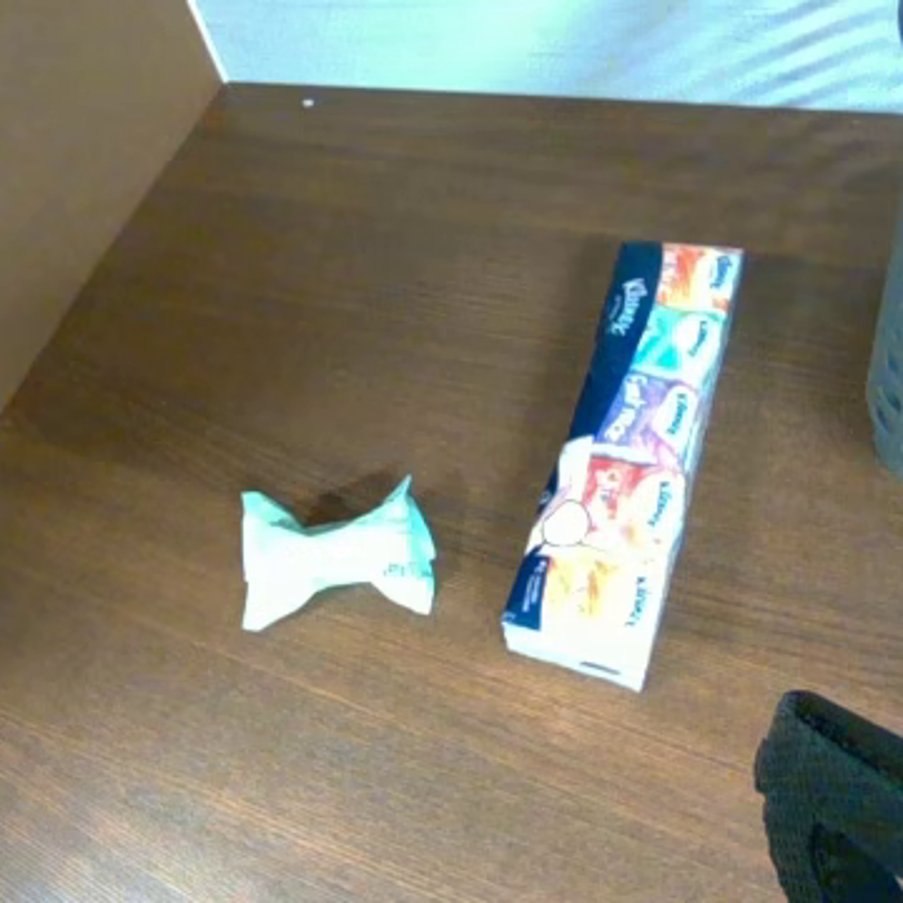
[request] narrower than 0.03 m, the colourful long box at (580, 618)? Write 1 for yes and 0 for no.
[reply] 0
